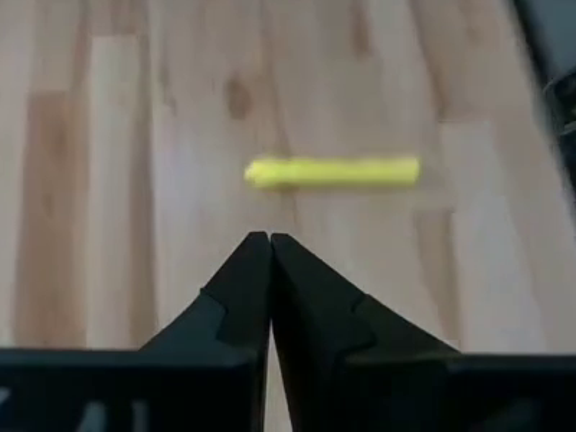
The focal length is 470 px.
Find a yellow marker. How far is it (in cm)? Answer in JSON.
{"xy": [270, 172], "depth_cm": 31.9}
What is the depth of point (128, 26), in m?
0.361
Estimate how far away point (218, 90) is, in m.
0.352
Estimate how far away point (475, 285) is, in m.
0.324
